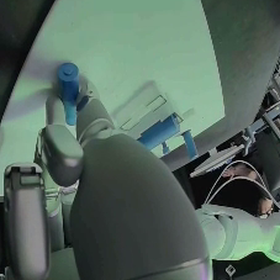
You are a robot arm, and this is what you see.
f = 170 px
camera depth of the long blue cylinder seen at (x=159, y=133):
21 centimeters
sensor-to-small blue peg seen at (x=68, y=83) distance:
10 centimeters
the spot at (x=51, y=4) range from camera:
7 centimeters
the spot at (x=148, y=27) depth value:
11 centimeters
